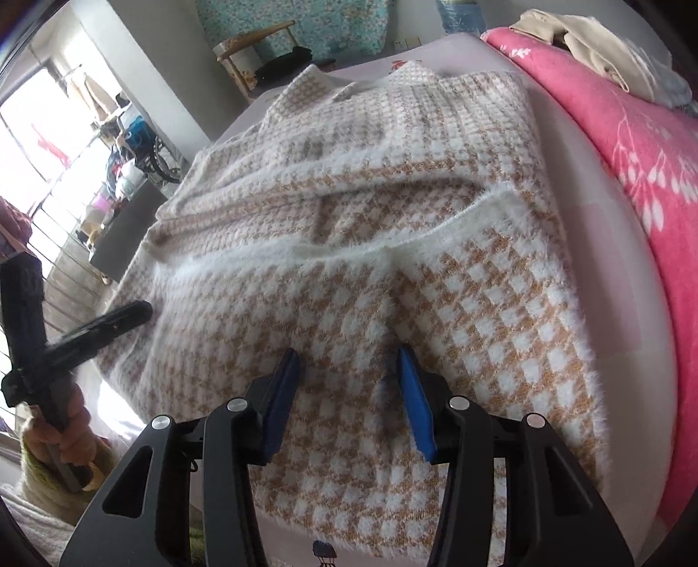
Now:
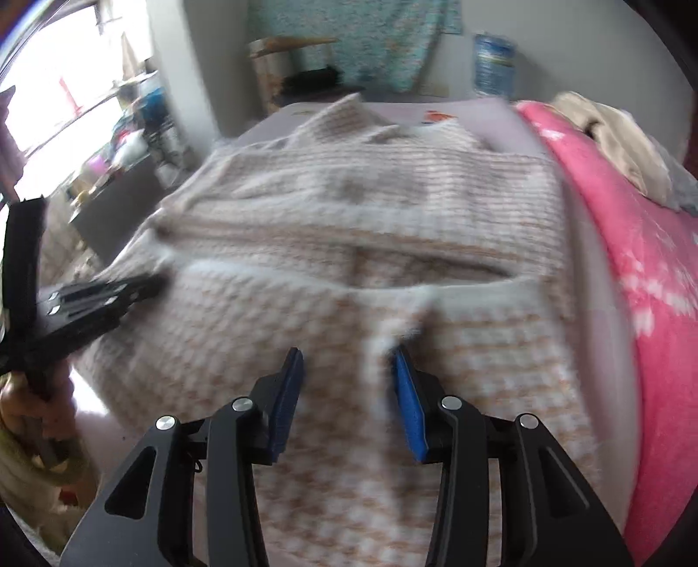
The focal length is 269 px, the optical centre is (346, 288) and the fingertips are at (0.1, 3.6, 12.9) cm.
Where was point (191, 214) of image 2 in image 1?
[181, 215]
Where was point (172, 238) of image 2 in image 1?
[170, 241]
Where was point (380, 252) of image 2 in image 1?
[344, 196]
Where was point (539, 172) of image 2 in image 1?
[498, 84]
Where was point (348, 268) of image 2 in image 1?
[315, 217]
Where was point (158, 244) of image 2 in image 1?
[155, 255]
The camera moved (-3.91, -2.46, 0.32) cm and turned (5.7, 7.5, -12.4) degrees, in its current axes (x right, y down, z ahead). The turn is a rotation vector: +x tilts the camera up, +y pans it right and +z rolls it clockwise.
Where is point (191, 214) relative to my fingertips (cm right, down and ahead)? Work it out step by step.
In image 1: (181, 215)
Lens distortion: too large to triangulate
Depth by eye ≈ 23.9 cm
Right of the camera ≈ -16.1 cm
Down from the camera ≈ -7.8 cm
Offset = (right, down, depth) - fingertips = (-16.1, -7.8, 23.9) - (0.1, 3.6, 12.9) = (-16.2, -11.4, 11.0) cm
Between the fingers? no
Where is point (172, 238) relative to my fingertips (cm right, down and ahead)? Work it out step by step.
In image 1: (170, 241)
Lens distortion: large, but it mostly cancels out here
With the camera's turn undone = (170, 241) rotated by (-5.7, -7.5, 12.4) degrees = (132, 221)
Parallax in x = 132 - 172 = -40 px
Pixels from centre = 132 - 346 = -214 px
Depth = (focal length × move right - pixels from centre × move ahead) / parallax = (269 × (-3.91) - (-214) × 0.32) / (-40) = (-1051.79 - (-68.48)) / (-40) = -983.31 / (-40) = 24.6 cm
Right of the camera ≈ -19.1 cm
Down from the camera ≈ -5.5 cm
Offset = (right, down, depth) - fingertips = (-19.1, -5.5, 24.6) - (0.1, 3.6, 12.9) = (-19.2, -9.1, 11.7) cm
Between the fingers? no
